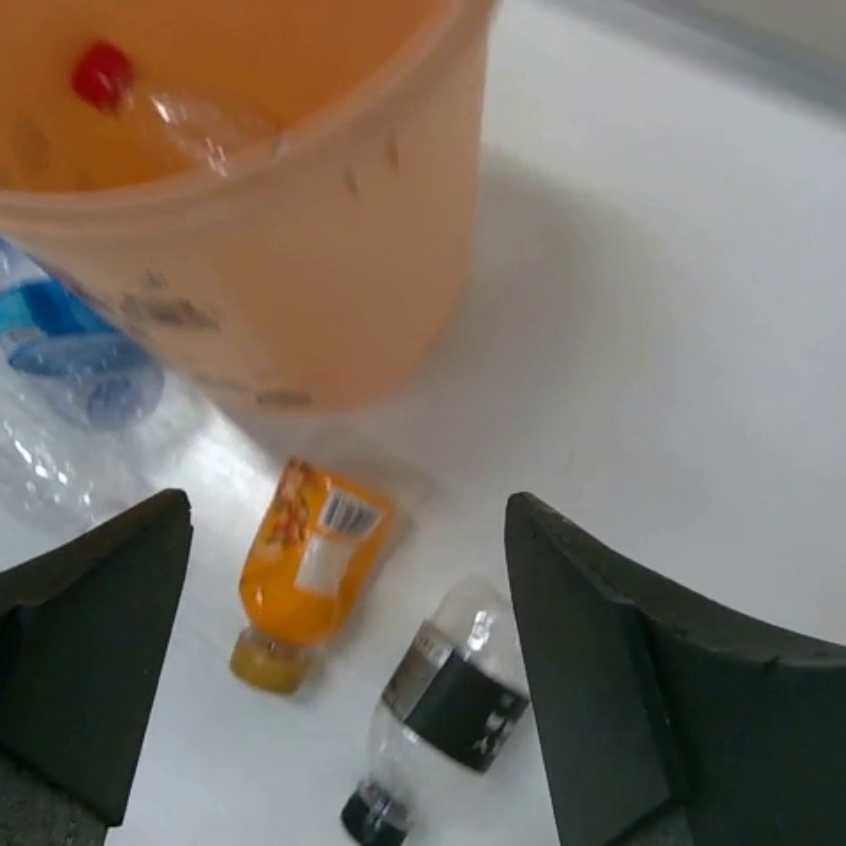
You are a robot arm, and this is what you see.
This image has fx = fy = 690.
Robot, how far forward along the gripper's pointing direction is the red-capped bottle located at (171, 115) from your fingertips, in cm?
28 cm or so.
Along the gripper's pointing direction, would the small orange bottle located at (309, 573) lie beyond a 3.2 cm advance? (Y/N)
Y
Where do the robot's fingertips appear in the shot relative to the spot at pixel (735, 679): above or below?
The robot's fingertips appear above the spot at pixel (735, 679) in the shot.
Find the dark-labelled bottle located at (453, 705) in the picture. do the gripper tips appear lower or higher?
The gripper tips are higher in the picture.
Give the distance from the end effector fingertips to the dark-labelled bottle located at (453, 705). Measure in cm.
The gap is 20 cm.
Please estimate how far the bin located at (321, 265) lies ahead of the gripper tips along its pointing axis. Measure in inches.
5 in ahead.
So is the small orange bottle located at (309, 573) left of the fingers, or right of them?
Left, judging by the image.
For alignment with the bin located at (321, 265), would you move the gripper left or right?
Left, I think.
